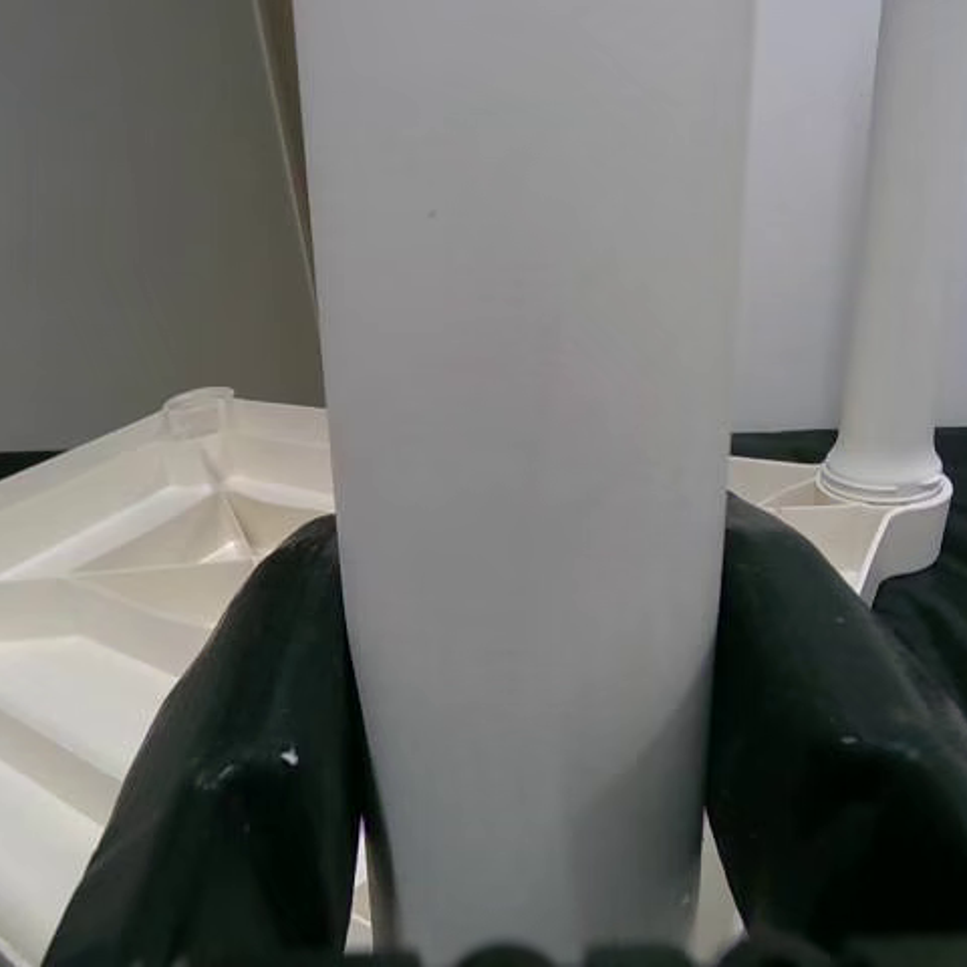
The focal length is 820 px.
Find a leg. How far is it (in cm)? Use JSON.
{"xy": [524, 403], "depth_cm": 5.7}
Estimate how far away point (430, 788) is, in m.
0.066
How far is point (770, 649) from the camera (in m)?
0.061
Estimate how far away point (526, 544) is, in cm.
5.9
